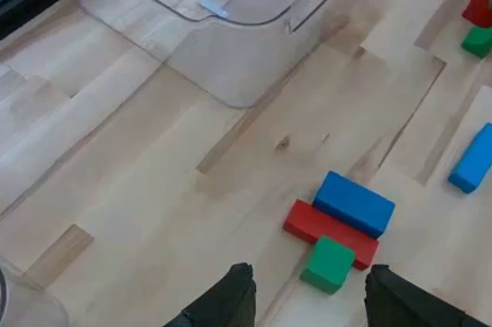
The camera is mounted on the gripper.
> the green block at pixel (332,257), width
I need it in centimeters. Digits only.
2.9
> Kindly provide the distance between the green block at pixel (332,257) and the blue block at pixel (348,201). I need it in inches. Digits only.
1.9
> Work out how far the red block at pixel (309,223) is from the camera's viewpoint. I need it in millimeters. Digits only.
302
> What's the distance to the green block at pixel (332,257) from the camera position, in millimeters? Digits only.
280
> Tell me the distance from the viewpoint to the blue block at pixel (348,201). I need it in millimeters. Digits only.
299
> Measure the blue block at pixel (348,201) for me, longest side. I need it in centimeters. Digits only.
5.8
